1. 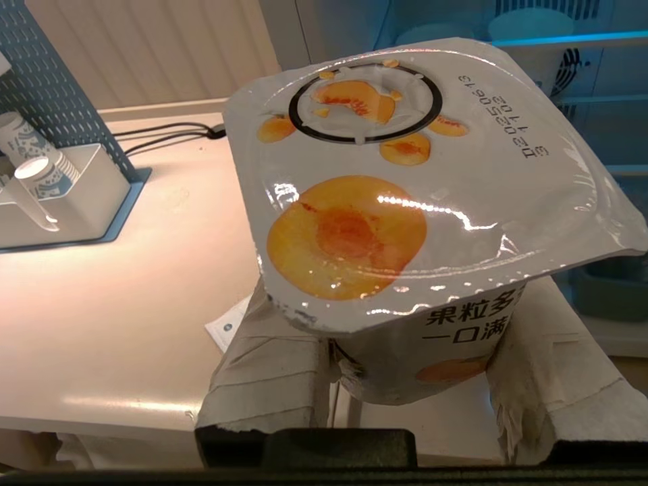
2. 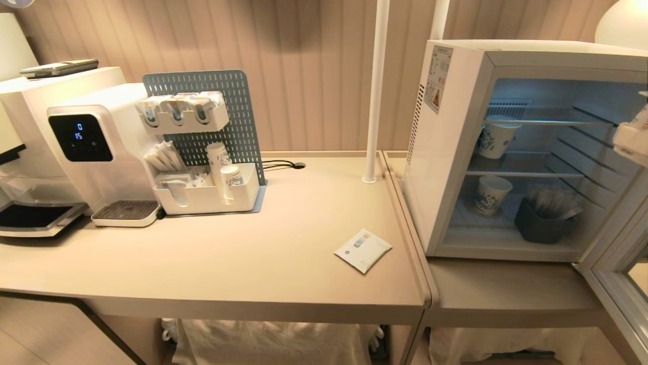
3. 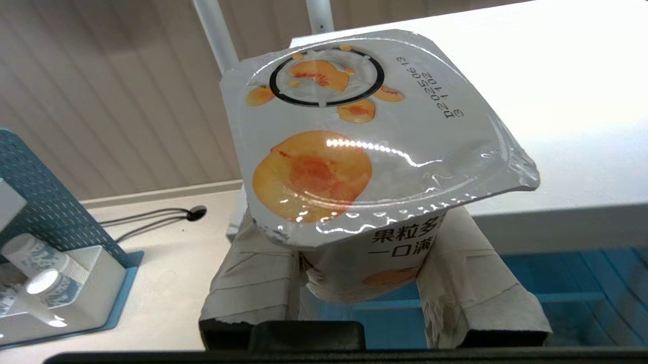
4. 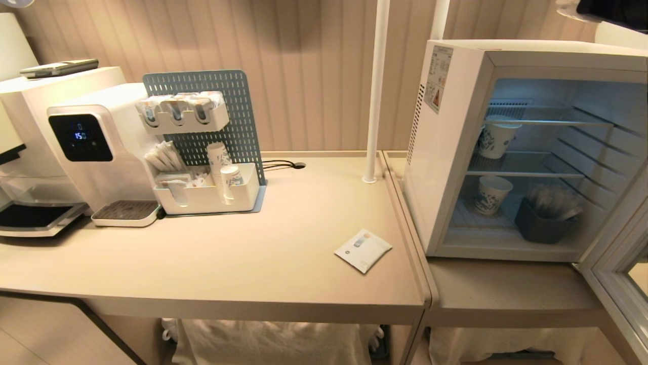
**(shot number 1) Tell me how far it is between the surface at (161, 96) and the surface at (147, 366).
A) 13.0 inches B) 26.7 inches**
B

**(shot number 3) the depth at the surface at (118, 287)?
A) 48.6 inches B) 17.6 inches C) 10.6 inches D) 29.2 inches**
D

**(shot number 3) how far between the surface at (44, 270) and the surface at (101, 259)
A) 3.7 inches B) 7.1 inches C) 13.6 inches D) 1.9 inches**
A

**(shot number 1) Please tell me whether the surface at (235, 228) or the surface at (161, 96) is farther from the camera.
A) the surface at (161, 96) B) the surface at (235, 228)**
A

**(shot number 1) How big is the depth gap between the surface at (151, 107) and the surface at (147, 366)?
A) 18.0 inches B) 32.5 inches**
A

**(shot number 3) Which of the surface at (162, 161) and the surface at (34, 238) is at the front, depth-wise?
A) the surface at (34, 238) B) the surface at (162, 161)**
A

